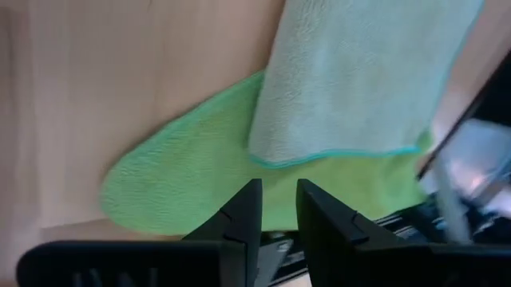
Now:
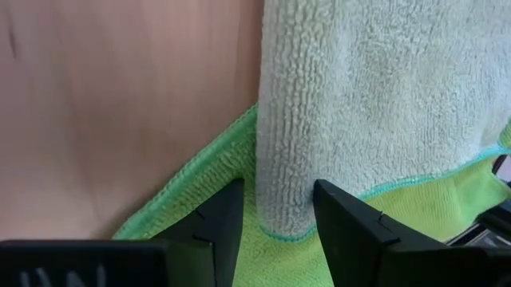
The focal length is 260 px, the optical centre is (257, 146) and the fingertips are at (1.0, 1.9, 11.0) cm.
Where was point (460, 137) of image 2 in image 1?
[391, 131]
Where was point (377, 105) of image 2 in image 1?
[338, 92]
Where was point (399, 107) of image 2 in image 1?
[353, 98]
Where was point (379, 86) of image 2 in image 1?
[342, 78]
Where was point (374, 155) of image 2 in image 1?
[331, 126]
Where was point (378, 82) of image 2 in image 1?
[341, 75]
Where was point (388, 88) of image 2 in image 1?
[347, 81]
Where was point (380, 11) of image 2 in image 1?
[352, 29]
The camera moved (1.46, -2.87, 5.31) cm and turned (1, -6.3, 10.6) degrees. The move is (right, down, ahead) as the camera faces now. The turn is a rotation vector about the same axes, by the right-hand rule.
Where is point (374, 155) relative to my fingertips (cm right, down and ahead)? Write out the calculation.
In image 1: (331, 126)
Lens distortion: small
Corrected for the turn = (331, 126) rotated by (-1, 6.3, -10.6) degrees = (358, 113)
Shift in y = 113 - 155 = -42 px
Pixels from centre = 113 - 146 = -33 px
Depth = (focal length * move down - pixels from centre * move ahead) / shift = (260 * (-2.87) - (-33) * 5.31) / (-42) = (-746.2 - (-175.23)) / (-42) = -570.97 / (-42) = 13.6 cm
Right of the camera = (x - centre x) * depth / focal length = (374 - 257) * 13.6 / 260 = 6.1 cm
Down from the camera = (y - centre y) * depth / focal length = (155 - 146) * 13.6 / 260 = 0.5 cm
Offset = (right, down, depth) - fingertips = (6.1, 0.5, 13.6) - (1.0, 1.9, 11.0) = (5.1, -1.4, 2.6) cm
Between the fingers? no
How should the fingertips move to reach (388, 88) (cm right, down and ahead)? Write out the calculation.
In image 1: (347, 81)
Lens distortion: small
Corrected for the turn = (347, 81) rotated by (-1, 6.3, -10.6) degrees = (366, 64)
Shift in y = 64 - 88 = -24 px
Pixels from centre = 64 - 146 = -82 px
Depth = (focal length * move down - pixels from centre * move ahead) / shift = (260 * (-2.87) - (-82) * 5.31) / (-24) = (-746.2 - (-435.42)) / (-24) = -310.78 / (-24) = 12.9 cm
Right of the camera = (x - centre x) * depth / focal length = (388 - 257) * 12.9 / 260 = 6.5 cm
Down from the camera = (y - centre y) * depth / focal length = (88 - 146) * 12.9 / 260 = -2.9 cm
Offset = (right, down, depth) - fingertips = (6.5, -2.9, 12.9) - (1.0, 1.9, 11.0) = (5.5, -4.8, 1.9) cm
Between the fingers? no
